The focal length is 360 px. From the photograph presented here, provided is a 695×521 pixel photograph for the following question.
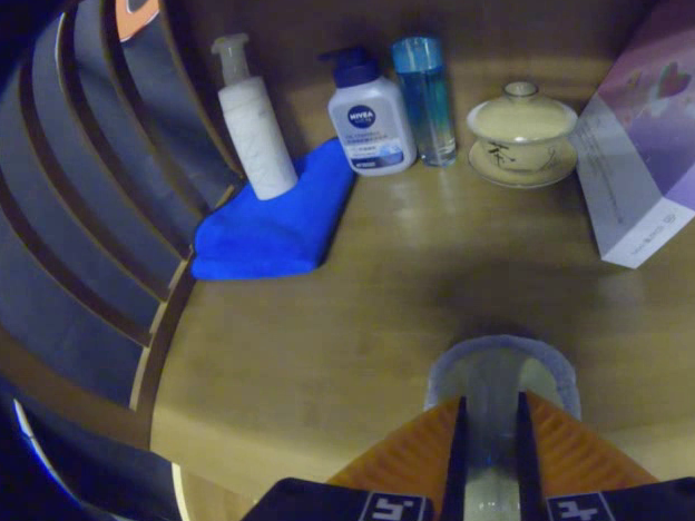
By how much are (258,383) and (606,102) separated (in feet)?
1.058

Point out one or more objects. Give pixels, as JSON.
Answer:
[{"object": "glass", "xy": [496, 375]}]

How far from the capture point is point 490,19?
18.4 cm

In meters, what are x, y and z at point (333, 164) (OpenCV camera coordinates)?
(-0.018, -0.102, 0.332)

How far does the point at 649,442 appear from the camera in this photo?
0.102m

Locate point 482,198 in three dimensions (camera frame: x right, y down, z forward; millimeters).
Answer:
(99, -54, 250)

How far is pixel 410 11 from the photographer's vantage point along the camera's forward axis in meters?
0.198

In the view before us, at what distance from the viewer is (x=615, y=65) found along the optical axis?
16.8 cm

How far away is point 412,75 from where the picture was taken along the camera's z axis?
229 mm

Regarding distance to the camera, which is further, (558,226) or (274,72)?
(274,72)

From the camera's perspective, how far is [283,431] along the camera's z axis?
191mm

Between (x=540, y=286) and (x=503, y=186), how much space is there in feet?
0.351

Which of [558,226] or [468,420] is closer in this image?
[468,420]

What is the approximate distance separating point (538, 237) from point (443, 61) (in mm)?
171

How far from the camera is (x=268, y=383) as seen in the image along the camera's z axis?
0.707 feet

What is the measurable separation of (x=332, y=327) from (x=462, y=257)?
9.8 centimetres

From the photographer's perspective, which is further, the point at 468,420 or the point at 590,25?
the point at 590,25

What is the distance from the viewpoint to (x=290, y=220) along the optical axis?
291 millimetres
